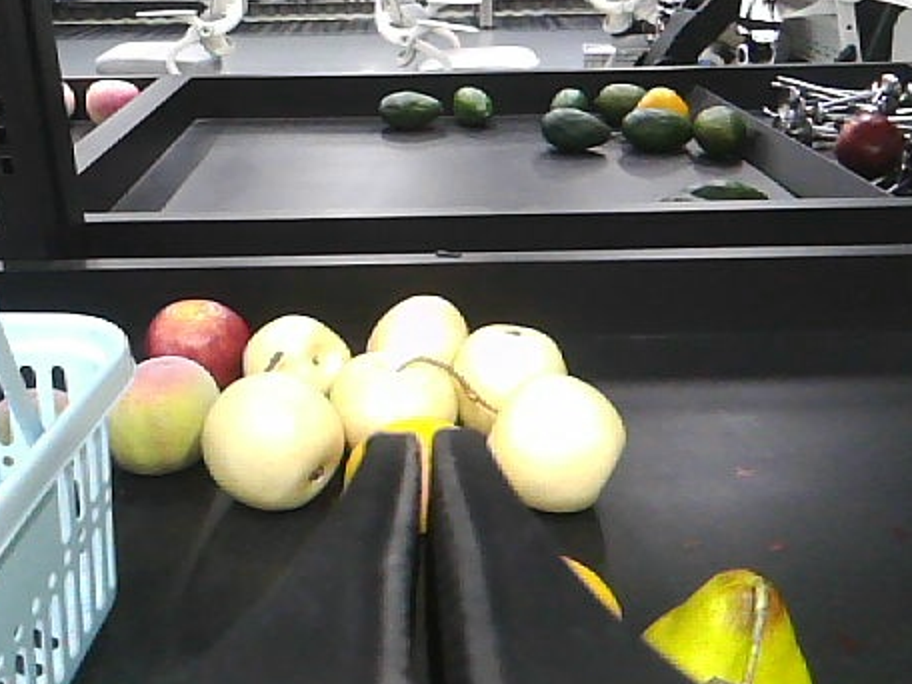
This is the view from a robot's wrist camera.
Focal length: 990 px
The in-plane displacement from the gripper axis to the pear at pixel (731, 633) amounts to 128 mm to the right and 213 mm down.
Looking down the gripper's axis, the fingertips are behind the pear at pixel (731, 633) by 216 mm.
